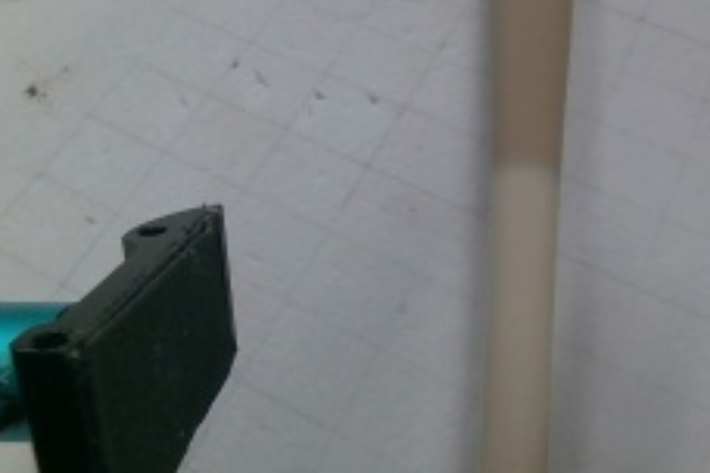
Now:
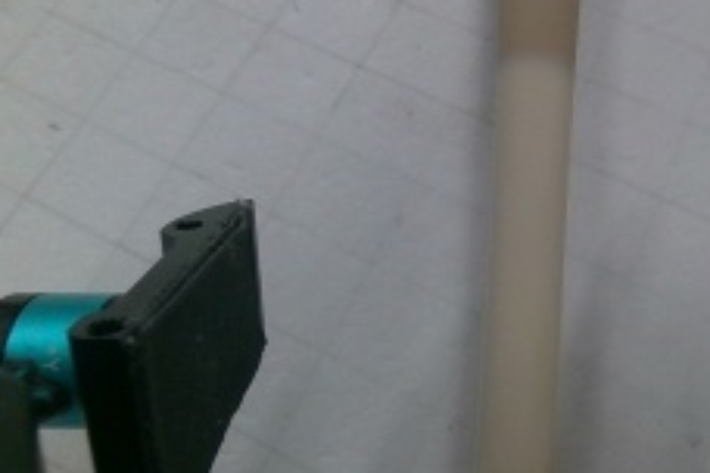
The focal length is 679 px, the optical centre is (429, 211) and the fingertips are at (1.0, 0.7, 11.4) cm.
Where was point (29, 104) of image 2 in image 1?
[68, 199]
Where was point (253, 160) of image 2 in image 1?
[271, 252]
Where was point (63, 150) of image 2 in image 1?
[98, 242]
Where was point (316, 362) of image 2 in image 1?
[327, 441]
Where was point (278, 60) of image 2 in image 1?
[294, 160]
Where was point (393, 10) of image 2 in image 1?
[398, 115]
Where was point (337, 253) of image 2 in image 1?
[348, 339]
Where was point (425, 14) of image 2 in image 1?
[426, 118]
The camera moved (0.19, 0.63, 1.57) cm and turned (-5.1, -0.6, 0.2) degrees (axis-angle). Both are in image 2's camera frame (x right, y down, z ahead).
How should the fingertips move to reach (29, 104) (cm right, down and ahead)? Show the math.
In image 1: (68, 199)
Lens distortion: small
Corrected for the turn = (68, 199) rotated by (5.1, 0.6, -0.2) degrees = (75, 140)
Shift in x = 75 − 29 = 46 px
Pixels from centre = 75 − 429 = -354 px
Depth = (focal length × move right − pixels from centre × move ahead) ÷ shift = (679 × 0.19 − (-354) × 1.57) ÷ 46 = (129.01 − (-555.78)) ÷ 46 = 684.79 ÷ 46 = 14.9 cm
Right of the camera = (x − centre x) × depth ÷ focal length = (29 − 429) × 14.9 ÷ 679 = -8.8 cm
Down from the camera = (y − centre y) × depth ÷ focal length = (104 − 211) × 14.9 ÷ 679 = -2.3 cm
Offset = (right, down, depth) − fingertips = (-8.8, -2.3, 14.9) − (1.0, 0.7, 11.4) = (-9.8, -3.0, 3.5) cm
Between the fingers? no
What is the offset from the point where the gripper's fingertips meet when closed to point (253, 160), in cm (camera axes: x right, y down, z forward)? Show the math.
In image 1: (271, 252)
Lens distortion: small
Corrected for the turn = (271, 252) rotated by (5.1, 0.6, -0.2) degrees = (279, 192)
Shift in y = 192 − 160 = 32 px
Pixels from centre = 192 − 211 = -19 px
Depth = (focal length × move down − pixels from centre × move ahead) ÷ shift = (679 × 0.63 − (-19) × 1.57) ÷ 32 = (427.77 − (-29.83)) ÷ 32 = 457.6 ÷ 32 = 14.3 cm
Right of the camera = (x − centre x) × depth ÷ focal length = (253 − 429) × 14.3 ÷ 679 = -3.7 cm
Down from the camera = (y − centre y) × depth ÷ focal length = (160 − 211) × 14.3 ÷ 679 = -1.1 cm
Offset = (right, down, depth) − fingertips = (-3.7, -1.1, 14.3) − (1.0, 0.7, 11.4) = (-4.7, -1.8, 2.9) cm
Between the fingers? no
